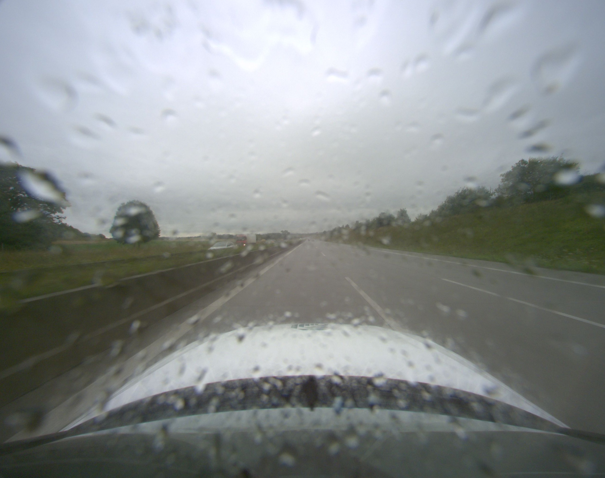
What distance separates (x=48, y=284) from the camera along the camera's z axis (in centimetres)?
337

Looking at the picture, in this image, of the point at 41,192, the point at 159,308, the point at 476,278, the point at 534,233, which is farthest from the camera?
the point at 41,192

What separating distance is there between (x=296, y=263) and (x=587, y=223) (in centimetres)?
2029

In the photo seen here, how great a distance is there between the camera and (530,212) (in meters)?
22.4

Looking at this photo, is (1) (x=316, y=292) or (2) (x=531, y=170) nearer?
(1) (x=316, y=292)

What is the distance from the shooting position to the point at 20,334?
2368mm

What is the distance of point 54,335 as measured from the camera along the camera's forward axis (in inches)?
104

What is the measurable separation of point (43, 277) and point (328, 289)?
244 inches

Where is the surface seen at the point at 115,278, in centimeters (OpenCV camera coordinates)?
(-322, 68, 380)

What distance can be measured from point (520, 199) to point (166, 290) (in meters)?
37.7

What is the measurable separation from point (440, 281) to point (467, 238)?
22.0m

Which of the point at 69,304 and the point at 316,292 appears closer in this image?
the point at 69,304

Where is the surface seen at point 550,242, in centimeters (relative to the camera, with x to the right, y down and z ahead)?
(1711, 31, 1590)

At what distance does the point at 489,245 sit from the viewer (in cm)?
2033

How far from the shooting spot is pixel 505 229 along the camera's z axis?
72.6ft

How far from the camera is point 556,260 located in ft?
37.6

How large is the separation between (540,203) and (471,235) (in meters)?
7.41

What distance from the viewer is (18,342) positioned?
7.70ft

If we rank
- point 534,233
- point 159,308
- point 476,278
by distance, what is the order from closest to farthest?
1. point 159,308
2. point 476,278
3. point 534,233

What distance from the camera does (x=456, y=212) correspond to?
3940cm

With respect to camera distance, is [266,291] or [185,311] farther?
[266,291]

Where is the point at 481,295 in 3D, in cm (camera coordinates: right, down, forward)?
(459, 149, 593)

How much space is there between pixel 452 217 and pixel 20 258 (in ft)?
176
